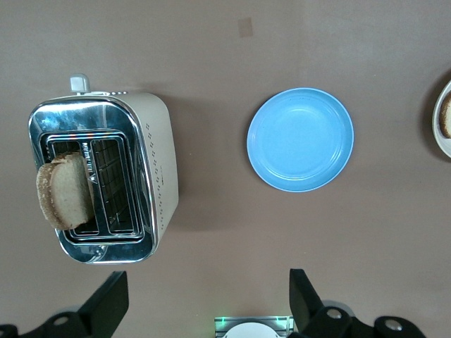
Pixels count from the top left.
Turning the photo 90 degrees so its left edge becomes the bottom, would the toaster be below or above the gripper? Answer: Below
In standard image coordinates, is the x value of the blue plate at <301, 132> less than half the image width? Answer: No
